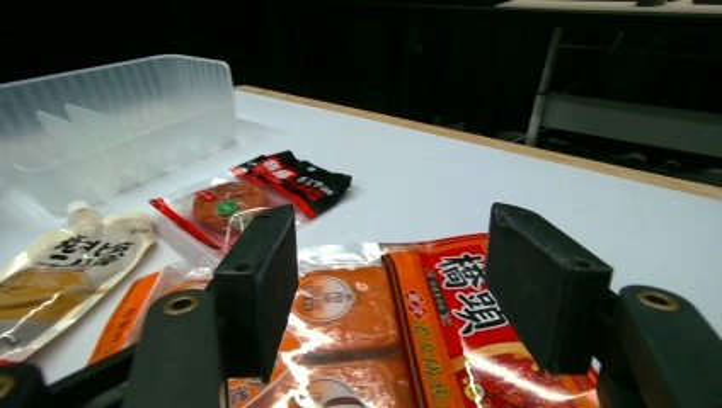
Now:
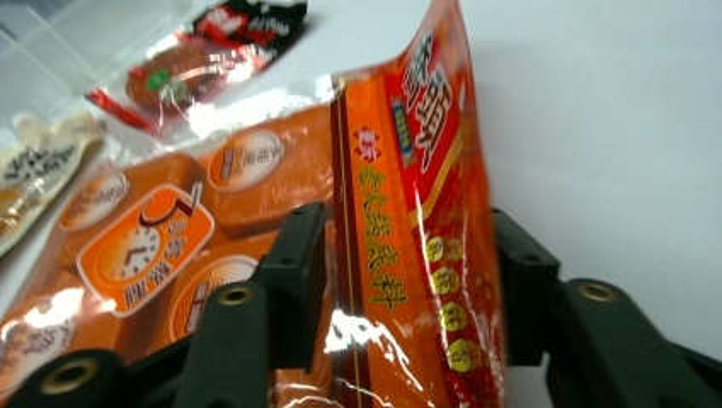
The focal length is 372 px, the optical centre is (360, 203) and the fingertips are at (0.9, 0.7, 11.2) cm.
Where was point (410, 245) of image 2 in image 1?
[455, 385]
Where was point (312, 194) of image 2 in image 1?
[382, 336]
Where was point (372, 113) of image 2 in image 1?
[414, 280]
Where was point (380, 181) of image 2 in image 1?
[428, 332]
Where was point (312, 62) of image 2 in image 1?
[353, 222]
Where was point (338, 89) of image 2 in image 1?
[388, 257]
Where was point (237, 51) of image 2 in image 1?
[291, 199]
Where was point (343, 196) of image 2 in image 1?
[405, 341]
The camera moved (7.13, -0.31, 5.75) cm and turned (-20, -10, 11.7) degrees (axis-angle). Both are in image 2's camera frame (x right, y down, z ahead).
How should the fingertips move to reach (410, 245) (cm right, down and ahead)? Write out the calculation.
Same point in image 1: (455, 385)
Lens distortion: small
Corrected for the turn = (455, 385) rotated by (20, 10, -11.7) degrees = (538, 222)
Disparity in x = 538 - 410 = 128 px
Pixels from centre = 538 - 360 = 178 px
Depth = (focal length * move right - pixels from centre * move ahead) / disparity = (372 * 7.13 - 178 * 5.75) / 128 = (2652.36 - 1023.5) / 128 = 1628.86 / 128 = 12.7 cm
Right of the camera = (x - centre x) * depth / focal length = (410 - 360) * 12.7 / 372 = 1.7 cm
Down from the camera = (y - centre y) * depth / focal length = (245 - 203) * 12.7 / 372 = 1.4 cm
Offset = (right, down, depth) - fingertips = (1.7, 1.4, 12.7) - (0.9, 0.7, 11.2) = (0.8, 0.7, 1.5) cm
Would the fingertips close on that exact spot? maybe
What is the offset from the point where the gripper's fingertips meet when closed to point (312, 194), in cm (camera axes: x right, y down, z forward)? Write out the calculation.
Same point in image 1: (382, 336)
Lens distortion: small
Corrected for the turn = (382, 336) rotated by (20, 10, -11.7) degrees = (459, 190)
Disparity in x = 459 - 312 = 147 px
Pixels from centre = 459 - 360 = 99 px
Depth = (focal length * move right - pixels from centre * move ahead) / disparity = (372 * 7.13 - 99 * 5.75) / 147 = (2652.36 - 569.25) / 147 = 2083.11 / 147 = 14.2 cm
Right of the camera = (x - centre x) * depth / focal length = (312 - 360) * 14.2 / 372 = -1.8 cm
Down from the camera = (y - centre y) * depth / focal length = (194 - 203) * 14.2 / 372 = -0.3 cm
Offset = (right, down, depth) - fingertips = (-1.8, -0.3, 14.2) - (0.9, 0.7, 11.2) = (-2.7, -1.0, 3.0) cm
Would the fingertips close on that exact spot? no
